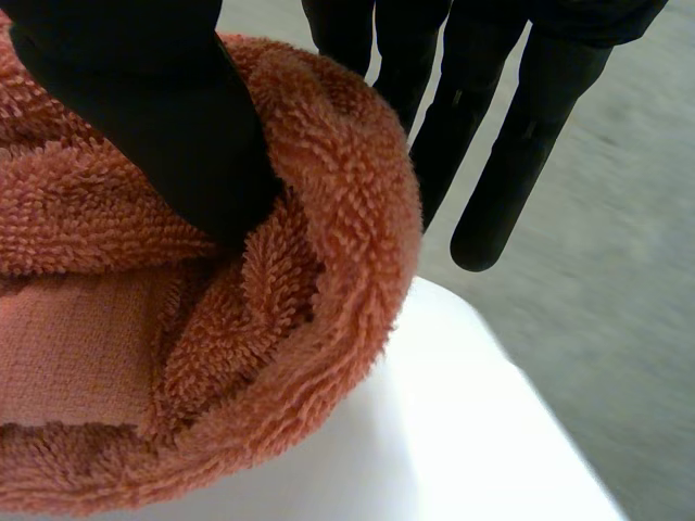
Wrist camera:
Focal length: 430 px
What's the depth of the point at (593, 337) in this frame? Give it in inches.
Depth: 22.7 in.
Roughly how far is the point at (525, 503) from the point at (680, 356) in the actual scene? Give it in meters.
Approximately 0.527 m.
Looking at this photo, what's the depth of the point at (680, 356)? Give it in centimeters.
About 58.4 cm from the camera.
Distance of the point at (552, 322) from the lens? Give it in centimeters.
I'd say 57.2 cm.
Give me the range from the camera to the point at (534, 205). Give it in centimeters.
Depth: 52.4 cm.
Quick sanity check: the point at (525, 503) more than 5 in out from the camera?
yes
